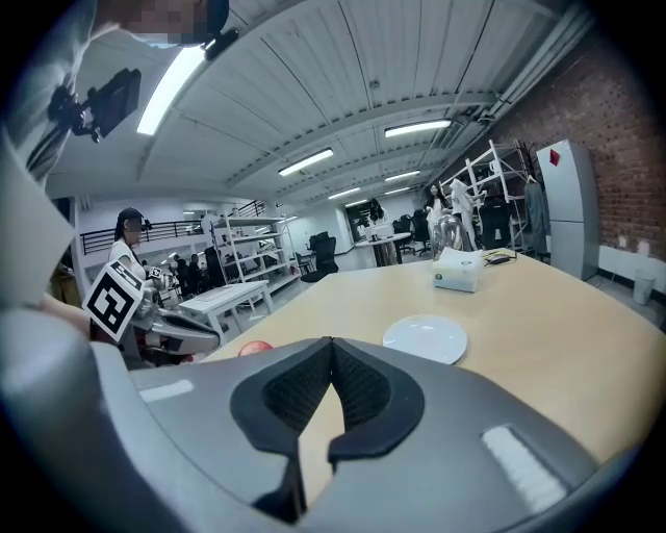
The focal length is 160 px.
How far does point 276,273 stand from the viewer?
4.879 m

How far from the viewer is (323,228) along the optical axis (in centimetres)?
501.8

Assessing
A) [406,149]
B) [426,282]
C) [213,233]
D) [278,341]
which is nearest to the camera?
[278,341]

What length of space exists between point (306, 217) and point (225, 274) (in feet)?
10.076

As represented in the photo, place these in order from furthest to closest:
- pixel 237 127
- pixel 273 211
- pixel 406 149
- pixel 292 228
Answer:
pixel 292 228, pixel 273 211, pixel 406 149, pixel 237 127

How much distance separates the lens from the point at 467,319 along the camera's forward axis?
0.260m

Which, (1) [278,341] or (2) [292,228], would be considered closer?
(1) [278,341]

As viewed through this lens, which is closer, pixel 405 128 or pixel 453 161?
pixel 405 128

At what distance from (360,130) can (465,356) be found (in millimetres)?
3523

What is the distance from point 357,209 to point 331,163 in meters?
1.730

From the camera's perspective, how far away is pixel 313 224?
16.545 ft

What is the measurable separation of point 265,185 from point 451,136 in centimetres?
477.5

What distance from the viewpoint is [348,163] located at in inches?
153.96

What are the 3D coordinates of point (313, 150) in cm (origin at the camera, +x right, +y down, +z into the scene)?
(-41.2, -230.7, 288.1)

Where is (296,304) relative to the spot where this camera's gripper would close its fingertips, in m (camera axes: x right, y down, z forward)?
(-0.146, 0.124, 0.516)

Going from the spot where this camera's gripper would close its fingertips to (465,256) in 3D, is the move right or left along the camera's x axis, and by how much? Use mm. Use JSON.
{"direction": "right", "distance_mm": 391}

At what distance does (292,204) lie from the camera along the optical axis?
4.912 meters

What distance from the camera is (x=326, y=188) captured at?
472.9 cm

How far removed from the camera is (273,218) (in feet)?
12.205

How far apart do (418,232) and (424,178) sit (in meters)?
2.335

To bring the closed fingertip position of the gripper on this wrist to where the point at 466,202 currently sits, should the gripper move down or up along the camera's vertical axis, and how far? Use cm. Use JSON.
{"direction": "up", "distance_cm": 98.6}

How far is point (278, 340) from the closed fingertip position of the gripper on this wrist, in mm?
347

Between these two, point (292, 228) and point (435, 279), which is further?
point (292, 228)

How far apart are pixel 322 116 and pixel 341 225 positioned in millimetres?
3279

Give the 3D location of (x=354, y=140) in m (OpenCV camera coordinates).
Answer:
(0.433, -2.520, 2.796)

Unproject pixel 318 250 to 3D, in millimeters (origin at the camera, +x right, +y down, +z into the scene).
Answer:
(-255, -189, 2738)

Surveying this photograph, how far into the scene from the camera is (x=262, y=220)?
3.486 meters
